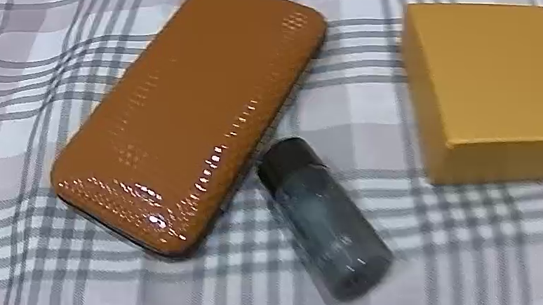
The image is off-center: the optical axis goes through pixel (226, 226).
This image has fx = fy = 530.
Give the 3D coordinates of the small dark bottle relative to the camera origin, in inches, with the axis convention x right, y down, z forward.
(1.4, 0.2, 7.6)
